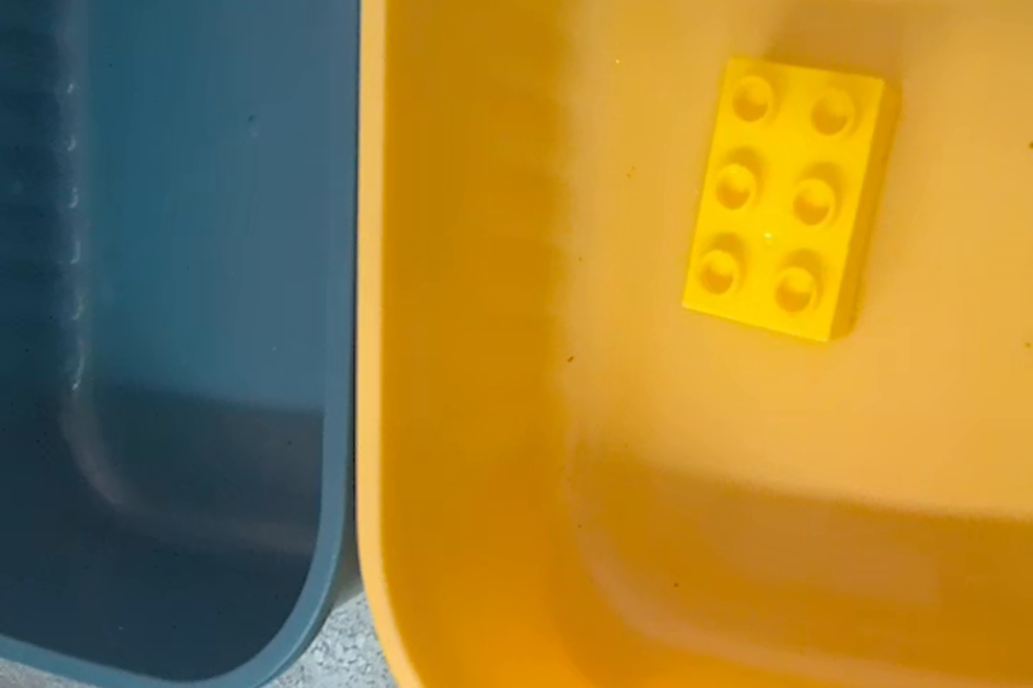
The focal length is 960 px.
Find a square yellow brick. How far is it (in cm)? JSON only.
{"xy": [789, 190], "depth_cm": 18.8}
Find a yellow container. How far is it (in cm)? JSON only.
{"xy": [951, 605], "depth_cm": 20.2}
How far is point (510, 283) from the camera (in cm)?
21.1
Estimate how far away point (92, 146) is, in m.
0.284
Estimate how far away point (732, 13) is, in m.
0.209
